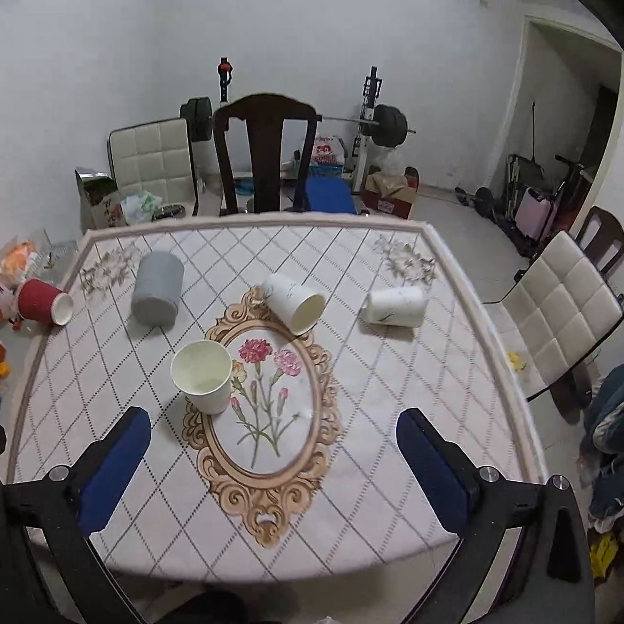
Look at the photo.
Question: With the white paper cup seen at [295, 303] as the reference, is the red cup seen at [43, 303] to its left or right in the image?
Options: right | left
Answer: left

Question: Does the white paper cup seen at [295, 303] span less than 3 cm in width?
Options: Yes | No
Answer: No

